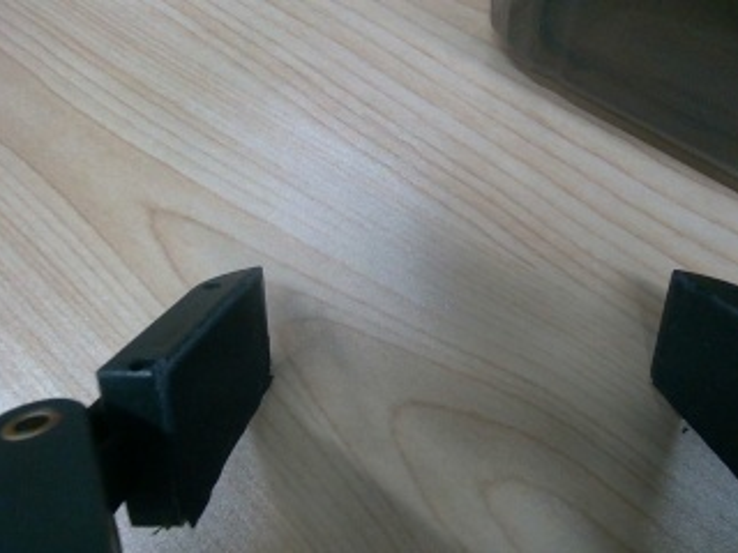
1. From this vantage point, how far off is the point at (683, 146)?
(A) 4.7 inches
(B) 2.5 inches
A
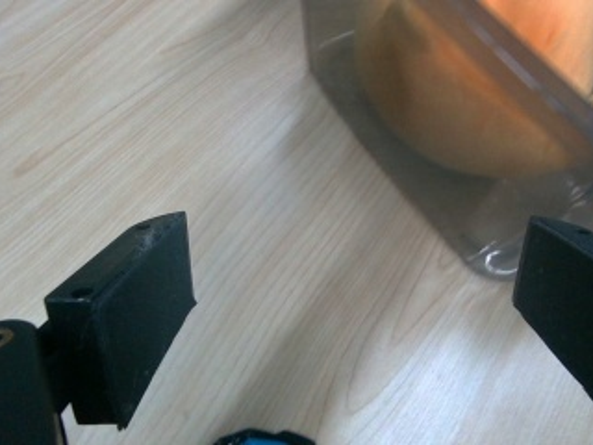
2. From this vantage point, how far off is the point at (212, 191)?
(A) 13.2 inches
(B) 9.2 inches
B
